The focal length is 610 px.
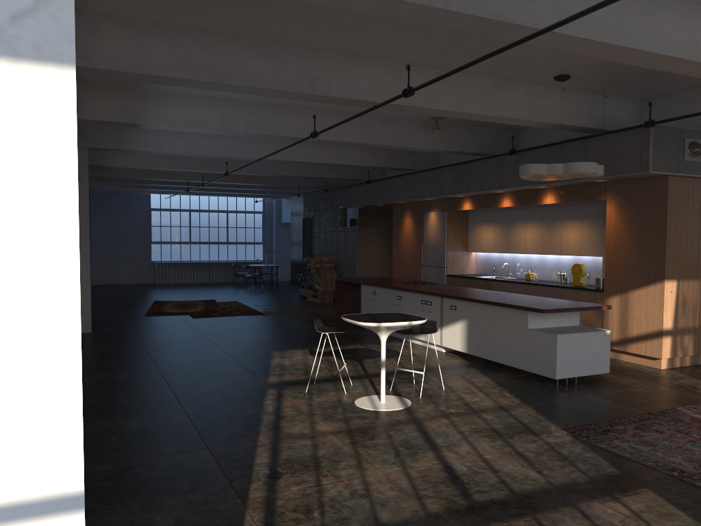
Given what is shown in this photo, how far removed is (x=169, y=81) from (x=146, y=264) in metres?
19.0

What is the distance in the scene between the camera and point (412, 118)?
35.5ft

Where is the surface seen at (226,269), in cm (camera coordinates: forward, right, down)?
(2527, -626, -28)

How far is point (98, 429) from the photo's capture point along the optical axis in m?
5.68

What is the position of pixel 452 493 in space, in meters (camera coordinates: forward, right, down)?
(4.29, 0.54, 1.54)

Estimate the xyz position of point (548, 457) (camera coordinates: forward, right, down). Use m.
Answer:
(5.01, 1.43, 1.50)

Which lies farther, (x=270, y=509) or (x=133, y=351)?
(x=133, y=351)

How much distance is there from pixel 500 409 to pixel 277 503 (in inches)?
121

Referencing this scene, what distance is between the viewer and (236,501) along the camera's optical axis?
413 centimetres

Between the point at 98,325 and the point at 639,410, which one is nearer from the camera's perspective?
the point at 639,410

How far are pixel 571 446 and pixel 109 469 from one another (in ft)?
12.5

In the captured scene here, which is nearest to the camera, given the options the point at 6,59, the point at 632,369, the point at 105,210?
the point at 6,59

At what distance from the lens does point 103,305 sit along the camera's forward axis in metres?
16.1

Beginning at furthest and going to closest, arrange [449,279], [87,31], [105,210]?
[105,210] → [449,279] → [87,31]

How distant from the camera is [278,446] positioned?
525 centimetres

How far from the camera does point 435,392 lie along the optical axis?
282 inches

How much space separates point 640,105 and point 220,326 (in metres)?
8.71

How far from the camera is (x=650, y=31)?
5.35 metres

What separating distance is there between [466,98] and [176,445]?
5.49 m

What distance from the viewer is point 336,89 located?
714 cm

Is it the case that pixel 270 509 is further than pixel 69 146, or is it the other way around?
pixel 270 509

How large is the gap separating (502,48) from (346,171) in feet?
39.1

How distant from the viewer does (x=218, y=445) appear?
525cm
